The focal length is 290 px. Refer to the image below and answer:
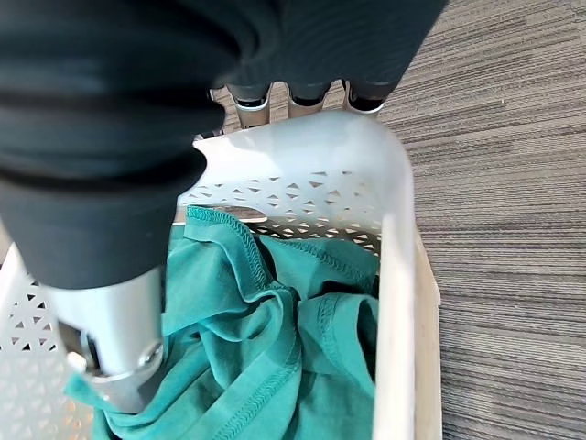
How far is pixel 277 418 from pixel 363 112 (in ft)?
0.47

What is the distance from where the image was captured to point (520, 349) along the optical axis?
18.28 inches

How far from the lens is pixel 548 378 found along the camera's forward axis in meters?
0.44

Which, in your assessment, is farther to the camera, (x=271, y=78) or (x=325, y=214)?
(x=325, y=214)

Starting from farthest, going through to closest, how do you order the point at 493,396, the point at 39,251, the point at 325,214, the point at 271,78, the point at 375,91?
the point at 493,396, the point at 325,214, the point at 375,91, the point at 271,78, the point at 39,251

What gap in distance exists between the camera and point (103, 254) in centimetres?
5.2

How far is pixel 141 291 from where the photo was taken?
0.06m

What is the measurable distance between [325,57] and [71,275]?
7.3cm

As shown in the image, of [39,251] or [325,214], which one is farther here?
[325,214]

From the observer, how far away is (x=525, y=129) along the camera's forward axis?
554 mm

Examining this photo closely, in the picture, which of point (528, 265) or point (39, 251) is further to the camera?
point (528, 265)

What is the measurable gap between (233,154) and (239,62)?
8.2 centimetres

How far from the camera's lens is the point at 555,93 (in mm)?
547

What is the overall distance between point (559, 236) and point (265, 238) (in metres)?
0.56

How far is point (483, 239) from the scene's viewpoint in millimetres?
532

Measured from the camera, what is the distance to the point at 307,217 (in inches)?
6.99

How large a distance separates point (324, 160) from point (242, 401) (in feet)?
0.39

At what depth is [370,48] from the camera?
0.230ft

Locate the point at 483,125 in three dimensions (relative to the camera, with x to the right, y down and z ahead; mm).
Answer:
(413, -222, 592)

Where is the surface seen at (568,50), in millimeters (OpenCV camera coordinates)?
(567, -362, 557)

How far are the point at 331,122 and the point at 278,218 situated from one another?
0.08 metres

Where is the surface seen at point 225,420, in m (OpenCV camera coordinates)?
(-0.026, 0.089, 0.138)

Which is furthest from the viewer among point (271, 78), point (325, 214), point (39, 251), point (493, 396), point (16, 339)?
point (493, 396)
